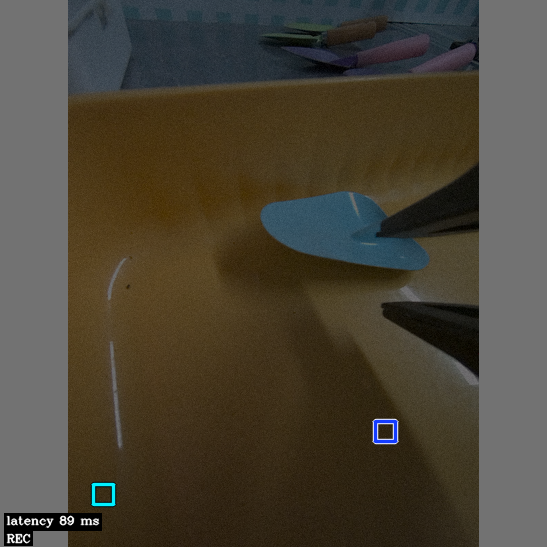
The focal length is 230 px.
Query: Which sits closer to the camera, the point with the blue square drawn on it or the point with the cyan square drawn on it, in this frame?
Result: point with the cyan square drawn on it
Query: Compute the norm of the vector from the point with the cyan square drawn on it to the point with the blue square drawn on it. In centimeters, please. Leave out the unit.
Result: 9.1
